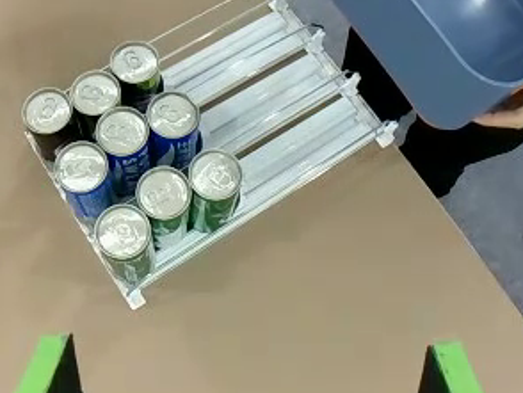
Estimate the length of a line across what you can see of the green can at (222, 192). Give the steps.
True size ~ 4.3 cm
Edges: (193, 192), (239, 192)
Size in pixels = 239 - 193 = 46 px
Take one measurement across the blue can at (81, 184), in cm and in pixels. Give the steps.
True size ~ 4.7 cm
Edges: (64, 193), (108, 171)
Size in pixels = sqrt((108 - 64)**2 + (193 - 171)**2) = 49 px
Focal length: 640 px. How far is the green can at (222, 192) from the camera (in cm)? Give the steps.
Distance = focal length * true size / size in pixels = 640 * 4.3 / 46 = 59.8 cm
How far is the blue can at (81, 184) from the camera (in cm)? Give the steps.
Distance = focal length * true size / size in pixels = 640 * 4.7 / 49 = 61.4 cm
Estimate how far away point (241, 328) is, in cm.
69.5
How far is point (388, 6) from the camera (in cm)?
49.4
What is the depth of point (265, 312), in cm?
70.3
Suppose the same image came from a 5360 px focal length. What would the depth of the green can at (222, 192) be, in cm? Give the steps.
Distance = focal length * true size / size in pixels = 5360 * 4.3 / 46 = 501.0 cm
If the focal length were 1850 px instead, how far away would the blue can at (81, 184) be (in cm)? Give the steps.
Distance = focal length * true size / size in pixels = 1850 * 4.7 / 49 = 177.4 cm
